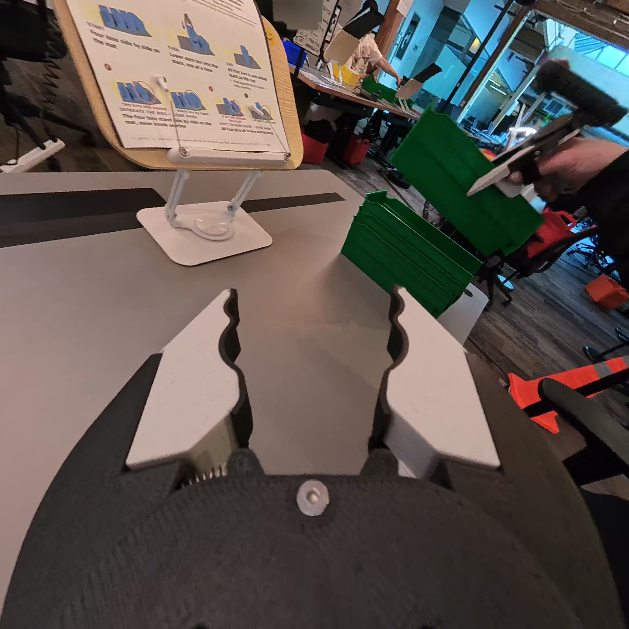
Compare the depth of the orange cone seen at x=524, y=392 and the surface at x=506, y=342. Which is farther?
[A] the orange cone seen at x=524, y=392
[B] the surface at x=506, y=342
Answer:
[B]
how far away is the instruction sheet seen at x=183, y=75 from the camera in this shot
[A] 0.53 m
[B] 0.36 m
[C] 0.25 m
Answer:
[B]
Estimate the distance from the camera to the table seen at x=85, y=306.
[A] 0.11 m
[B] 0.35 m
[C] 0.65 m
[D] 0.19 m
Answer:
[B]
What's the 3D distance the orange cone seen at x=524, y=392 to the table seen at x=85, y=306?
[A] 3.67 m
[B] 2.14 m
[C] 1.25 m
Answer:
[B]
How far is the bin seen at x=463, y=189 from where the picture was taken?
[A] 0.28 m
[B] 0.47 m
Answer:
[B]
What's nearer the camera in this picture, the surface at x=175, y=597 or the surface at x=571, y=1?
[A] the surface at x=571, y=1
[B] the surface at x=175, y=597
Answer:
[B]
